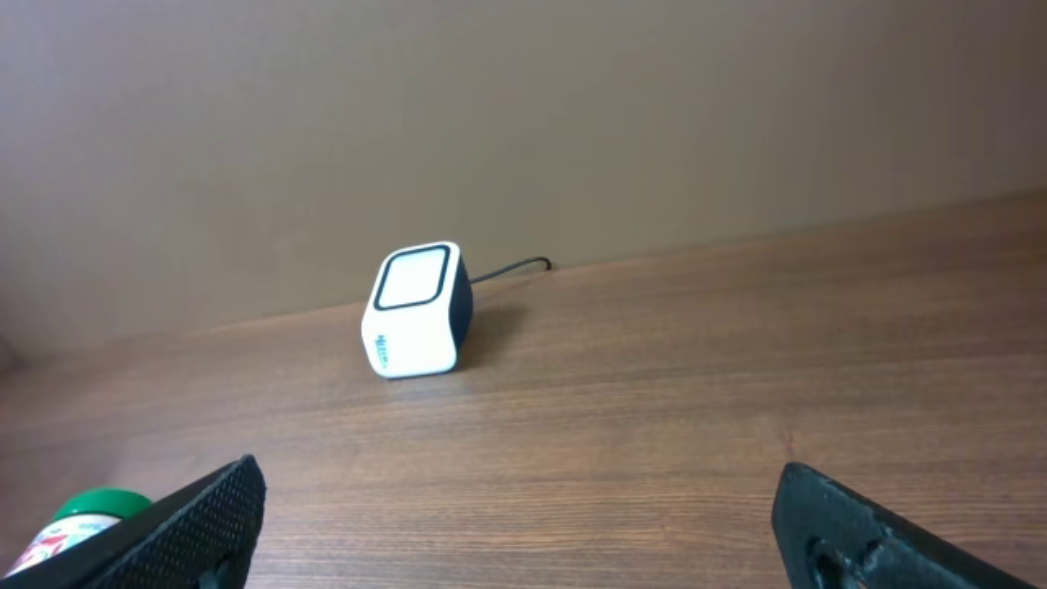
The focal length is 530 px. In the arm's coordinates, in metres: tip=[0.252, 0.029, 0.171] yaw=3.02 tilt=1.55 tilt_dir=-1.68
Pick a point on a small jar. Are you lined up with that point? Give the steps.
Small jar: at (100, 508)
Going straight down, the gripper lands: below the image
Error right in the image ≈ -0.310 m
Error up in the image ≈ 0.170 m
Image right, in the arm's axes = (cos(yaw), sin(yaw)) = (cos(3.02), sin(3.02)) = (-0.993, 0.121)
Image up, in the arm's axes = (-sin(yaw), cos(yaw)) = (-0.121, -0.993)
Move = error right × image right + error up × image up = -0.310 × (-0.993, 0.121) + 0.170 × (-0.121, -0.993) = (0.287, -0.206) m
Target = tip + move = (0.252, 0.029) + (0.287, -0.206) = (0.539, -0.177) m
Length of the move = √(0.287² + (-0.206)²) = 0.353 m
Lined up (within 0.02 m)? 0.353 ≥ 0.02, so no
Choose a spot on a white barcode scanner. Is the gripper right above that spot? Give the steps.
White barcode scanner: at (419, 305)
Going straight down, the gripper lands: below the image
Error right in the image ≈ -0.129 m
Error up in the image ≈ 0.366 m
Image right, in the arm's axes = (cos(yaw), sin(yaw)) = (cos(3.02), sin(3.02)) = (-0.993, 0.121)
Image up, in the arm's axes = (-sin(yaw), cos(yaw)) = (-0.121, -0.993)
Move = error right × image right + error up × image up = -0.129 × (-0.993, 0.121) + 0.366 × (-0.121, -0.993) = (0.084, -0.379) m
Target = tip + move = (0.252, 0.029) + (0.084, -0.379) = (0.336, -0.350) m
Length of the move = √(0.084² + (-0.379)²) = 0.388 m
Lined up (within 0.02 m)? 0.388 ≥ 0.02, so no
